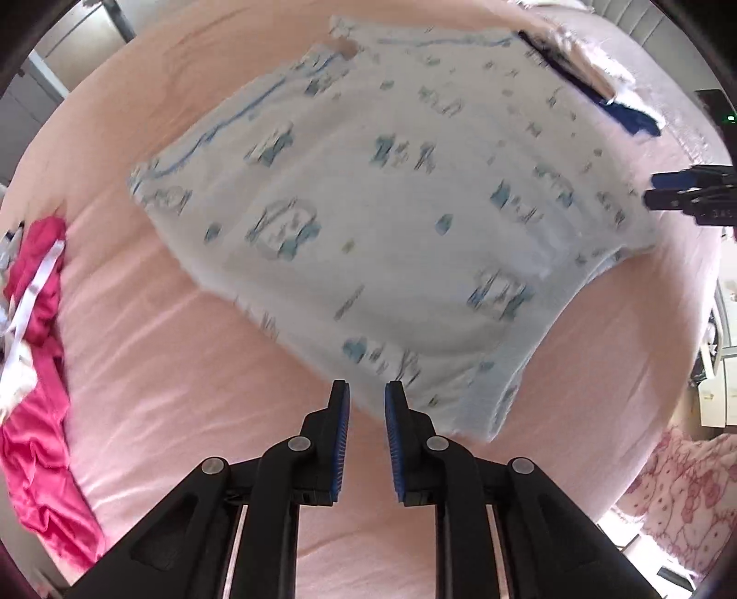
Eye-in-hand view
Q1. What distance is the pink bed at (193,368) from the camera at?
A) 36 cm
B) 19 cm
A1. B) 19 cm

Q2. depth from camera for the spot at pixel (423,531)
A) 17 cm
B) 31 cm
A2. A) 17 cm

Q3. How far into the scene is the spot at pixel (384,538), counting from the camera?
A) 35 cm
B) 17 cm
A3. B) 17 cm

